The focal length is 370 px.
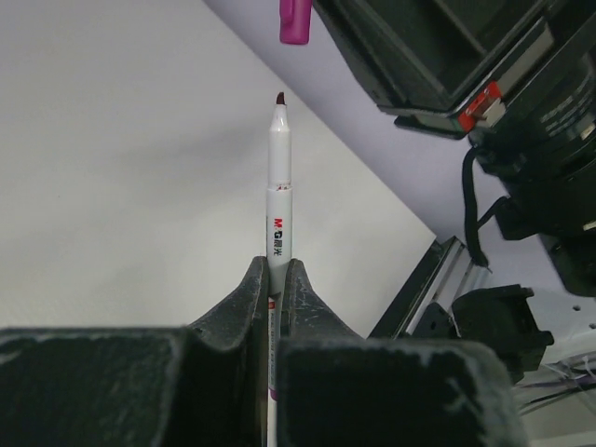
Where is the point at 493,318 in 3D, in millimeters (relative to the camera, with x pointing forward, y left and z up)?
(348, -189, -90)

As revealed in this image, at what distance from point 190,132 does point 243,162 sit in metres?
0.08

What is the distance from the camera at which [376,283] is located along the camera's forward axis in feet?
1.63

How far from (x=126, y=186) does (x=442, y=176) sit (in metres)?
0.49

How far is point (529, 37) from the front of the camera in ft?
0.43

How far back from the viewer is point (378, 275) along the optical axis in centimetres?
51.0

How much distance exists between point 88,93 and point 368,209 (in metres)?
0.42

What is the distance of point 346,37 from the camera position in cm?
14.6

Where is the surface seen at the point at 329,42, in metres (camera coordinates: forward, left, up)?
(0.640, -0.057, 0.324)

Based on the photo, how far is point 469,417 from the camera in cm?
3.2

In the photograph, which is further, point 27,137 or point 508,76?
point 27,137

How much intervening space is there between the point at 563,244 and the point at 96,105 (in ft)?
1.57

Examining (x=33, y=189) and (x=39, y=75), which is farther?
(x=39, y=75)

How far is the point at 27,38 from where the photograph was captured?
436 mm

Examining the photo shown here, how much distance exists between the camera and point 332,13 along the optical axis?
139 mm

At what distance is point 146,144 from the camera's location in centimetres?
43.6

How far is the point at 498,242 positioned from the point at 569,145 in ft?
1.70

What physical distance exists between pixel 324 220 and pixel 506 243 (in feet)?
1.11

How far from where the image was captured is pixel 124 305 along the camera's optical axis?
0.32 metres

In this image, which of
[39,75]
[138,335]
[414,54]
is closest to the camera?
[138,335]

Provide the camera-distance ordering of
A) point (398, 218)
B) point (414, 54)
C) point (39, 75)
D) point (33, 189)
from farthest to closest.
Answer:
point (398, 218) > point (39, 75) > point (33, 189) > point (414, 54)

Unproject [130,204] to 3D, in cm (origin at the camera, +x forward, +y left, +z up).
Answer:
(38.0, 17.4, 2.3)

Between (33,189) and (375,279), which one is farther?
(375,279)
